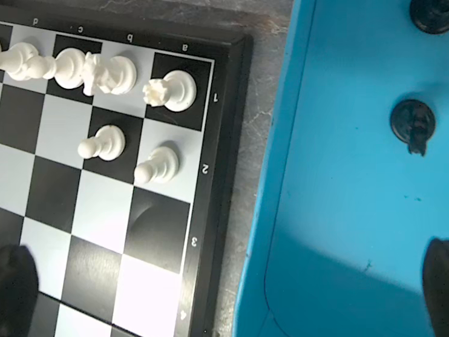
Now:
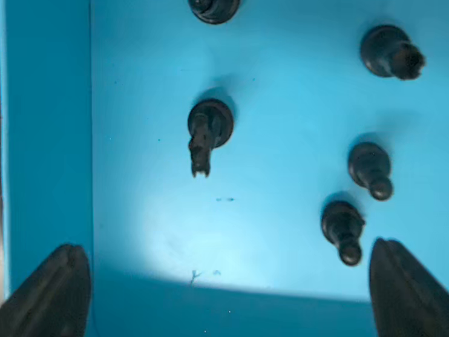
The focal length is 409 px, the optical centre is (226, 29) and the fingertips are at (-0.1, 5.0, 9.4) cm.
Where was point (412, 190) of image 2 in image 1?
out of view
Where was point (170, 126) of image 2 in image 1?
[369, 118]
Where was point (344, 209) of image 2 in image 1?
out of view
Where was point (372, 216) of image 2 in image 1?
out of view
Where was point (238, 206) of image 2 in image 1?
[424, 207]
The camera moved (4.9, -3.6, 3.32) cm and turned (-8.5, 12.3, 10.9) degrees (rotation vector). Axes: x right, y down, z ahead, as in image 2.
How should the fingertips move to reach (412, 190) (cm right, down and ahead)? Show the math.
Same point in image 1: out of view, so can't triangulate
Depth by eye ≈ 15.3 cm
Right of the camera ≈ 7.0 cm
Down from the camera ≈ 5.7 cm
Offset = (right, down, depth) − fingertips = (7.0, 5.7, 15.3) − (-0.1, 5.0, 9.4) = (7.1, 0.7, 5.9) cm
Would closing now pinch that exact spot? no
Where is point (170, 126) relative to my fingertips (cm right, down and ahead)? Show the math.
Same point in image 1: (369, 118)
Lens distortion: small
Without the rotation = (369, 118) rotated by (8.5, -12.3, -10.9) degrees = (282, 35)
Disparity in x = 282 − 170 = 112 px
Pixels from centre = 282 − 226 = 56 px
Depth = (focal length × move right − pixels from centre × move ahead) / disparity = (409 × 4.9 − 56 × 3.32) / 112 = (2004.1 − 185.92) / 112 = 1818.18 / 112 = 16.2 cm
Right of the camera ≈ -2.2 cm
Down from the camera ≈ 3.6 cm
Offset = (right, down, depth) − fingertips = (-2.2, 3.6, 16.2) − (-0.1, 5.0, 9.4) = (-2.1, -1.4, 6.8) cm
Would closing now pinch that exact spot? no
